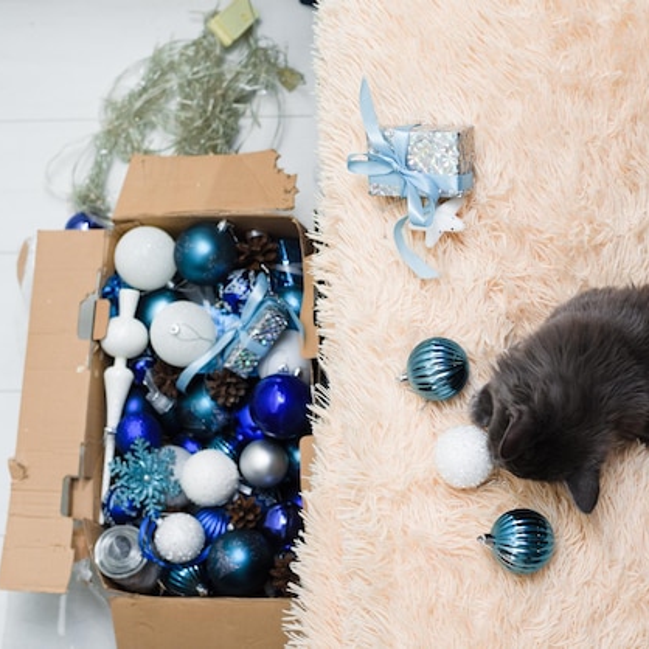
Question: What would you say the width of the dark blue ornament at column 520, row 541 is? (Unit: centimetres) Digits only.
Answer: 6.1

Question: how wide would u say the snowflake ornament at column 146, row 477 is
(Unit: centimetres) Digits only.
Answer: 7.2

Question: I'd like the real length of the small gift box at column 429, row 159, please. (Unit: centimetres) Digits only.
Answer: 9.6

